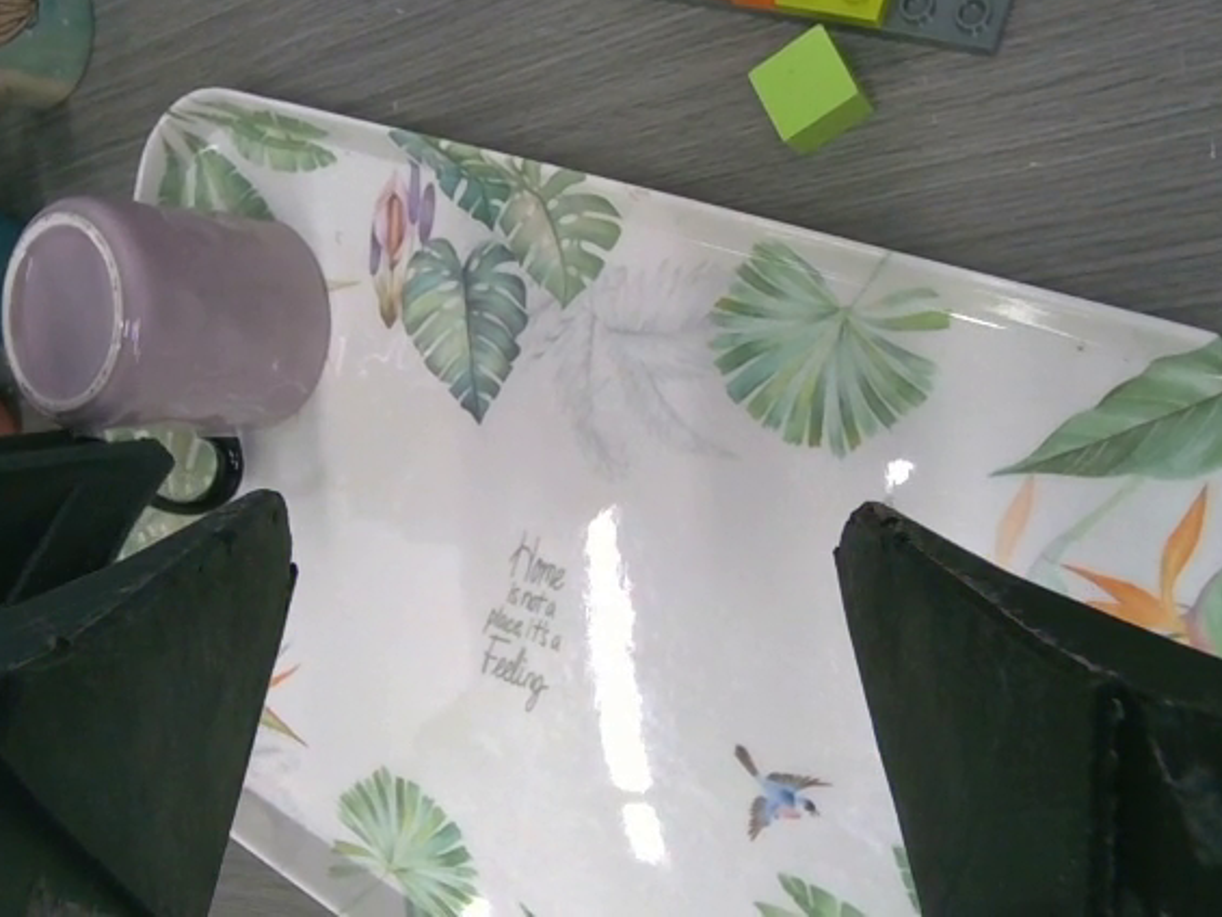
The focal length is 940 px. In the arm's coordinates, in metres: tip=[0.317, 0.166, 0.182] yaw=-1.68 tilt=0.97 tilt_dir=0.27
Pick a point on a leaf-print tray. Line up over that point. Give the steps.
Leaf-print tray: pixel (647, 375)
Going straight down, the gripper lands at: (815, 464)
Gap right in the picture ~ -0.056 m
Gap up in the picture ~ 0.029 m
Picture right, in the arm's axes = (cos(yaw), sin(yaw)) = (cos(-1.68), sin(-1.68)) = (-0.109, -0.994)
Picture up, in the arm's axes = (-sin(yaw), cos(yaw)) = (0.994, -0.109)
Move = gap right * picture right + gap up * picture up = -0.056 * (-0.109, -0.994) + 0.029 * (0.994, -0.109) = (0.035, 0.053) m
New position = tip + move = (0.317, 0.166) + (0.035, 0.053) = (0.352, 0.219) m
Length of the move = sqrt(0.035**2 + 0.053**2) = 0.064 m
Already lined up (within 0.02 m)? 0.064 >= 0.02, so no
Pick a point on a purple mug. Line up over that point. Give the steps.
Purple mug: pixel (163, 301)
Going straight down, the gripper lands at: (815, 464)
Gap right in the picture ~ -0.214 m
Gap up in the picture ~ 0.055 m
Picture right, in the arm's axes = (cos(yaw), sin(yaw)) = (cos(-1.68), sin(-1.68)) = (-0.109, -0.994)
Picture up, in the arm's axes = (-sin(yaw), cos(yaw)) = (0.994, -0.109)
Move = gap right * picture right + gap up * picture up = -0.214 * (-0.109, -0.994) + 0.055 * (0.994, -0.109) = (0.078, 0.207) m
New position = tip + move = (0.317, 0.166) + (0.078, 0.207) = (0.395, 0.373) m
Length of the move = sqrt(0.078**2 + 0.207**2) = 0.221 m
Already lined up (within 0.02 m)? 0.221 >= 0.02, so no
